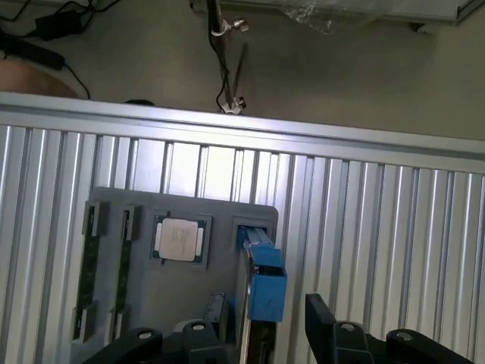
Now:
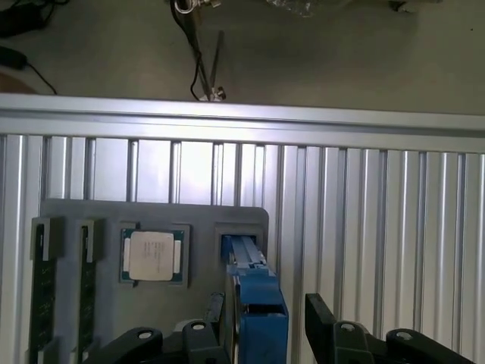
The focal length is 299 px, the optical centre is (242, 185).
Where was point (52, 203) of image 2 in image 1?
[100, 190]
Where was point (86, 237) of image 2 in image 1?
[127, 220]
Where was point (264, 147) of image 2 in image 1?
[278, 155]
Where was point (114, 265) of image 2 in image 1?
[146, 244]
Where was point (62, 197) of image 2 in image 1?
[108, 186]
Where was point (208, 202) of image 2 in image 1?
[228, 199]
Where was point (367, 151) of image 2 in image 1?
[367, 164]
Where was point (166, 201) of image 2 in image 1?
[192, 195]
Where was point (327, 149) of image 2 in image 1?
[332, 160]
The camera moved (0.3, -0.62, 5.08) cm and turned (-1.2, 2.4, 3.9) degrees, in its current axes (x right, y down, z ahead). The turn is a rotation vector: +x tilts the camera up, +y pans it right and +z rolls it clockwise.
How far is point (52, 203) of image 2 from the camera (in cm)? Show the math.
In image 1: (100, 190)
Lens distortion: small
With the camera's turn undone = (100, 190) rotated by (1.2, -2.4, -3.9) degrees = (85, 194)
Disparity in x = 85 - 52 = 33 px
Pixels from centre = 85 - 242 = -157 px
Depth = (focal length * move right - pixels from centre * move ahead) / disparity = (299 * 0.3 - (-157) * 5.08) / 33 = (89.7 - (-797.56)) / 33 = 887.26 / 33 = 26.9 cm
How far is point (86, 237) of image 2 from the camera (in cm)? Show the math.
In image 1: (127, 220)
Lens distortion: small
With the camera's turn undone = (127, 220) rotated by (1.2, -2.4, -3.9) degrees = (115, 222)
Disparity in x = 115 - 86 = 29 px
Pixels from centre = 115 - 242 = -127 px
Depth = (focal length * move right - pixels from centre * move ahead) / disparity = (299 * 0.3 - (-127) * 5.08) / 29 = (89.7 - (-645.16)) / 29 = 734.86 / 29 = 25.3 cm
